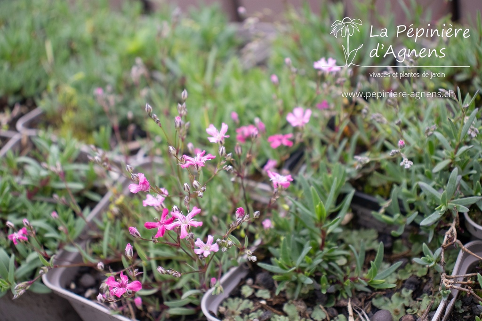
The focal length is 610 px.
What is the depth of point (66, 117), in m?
0.44
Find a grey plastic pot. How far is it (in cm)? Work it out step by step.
Position in the image: (37, 119)
Endpoints: (18, 120), (140, 159)
Size in pixels = sqrt((140 - 18)^2 + (159 - 120)^2) = 128 px
Physical size: about 9.5 cm
Distance from the camera = focal length * physical size / size in pixels = 610 * 9.5 / 128 = 45.3 cm
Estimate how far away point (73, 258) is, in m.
0.35
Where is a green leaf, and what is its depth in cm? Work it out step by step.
Position in the image: (452, 184)
Endpoints: (445, 203), (456, 167)
Size in pixels = sqrt((456 - 445)^2 + (203 - 167)^2) = 38 px
Physical size: about 1.8 cm
Distance from the camera = focal length * physical size / size in pixels = 610 * 1.8 / 38 = 28.9 cm
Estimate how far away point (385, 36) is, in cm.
41.0
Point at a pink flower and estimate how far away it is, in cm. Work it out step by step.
Position in the image: (184, 221)
Endpoints: (168, 229), (200, 212)
Size in pixels = sqrt((200 - 168)^2 + (229 - 212)^2) = 36 px
Physical size: about 1.7 cm
Distance from the camera = focal length * physical size / size in pixels = 610 * 1.7 / 36 = 28.8 cm
